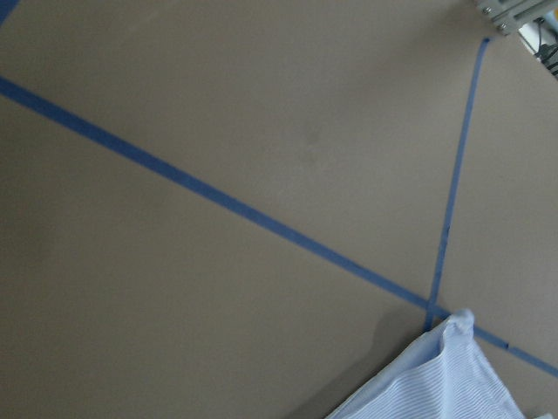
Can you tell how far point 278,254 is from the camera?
Roughly 30.7 centimetres.

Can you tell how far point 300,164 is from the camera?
Roughly 32.8 centimetres.

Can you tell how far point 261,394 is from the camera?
Roughly 28.5 centimetres.

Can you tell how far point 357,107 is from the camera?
Roughly 37.1 centimetres.

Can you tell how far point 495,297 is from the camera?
Roughly 43.0 centimetres.

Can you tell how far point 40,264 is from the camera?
Roughly 23.0 centimetres.

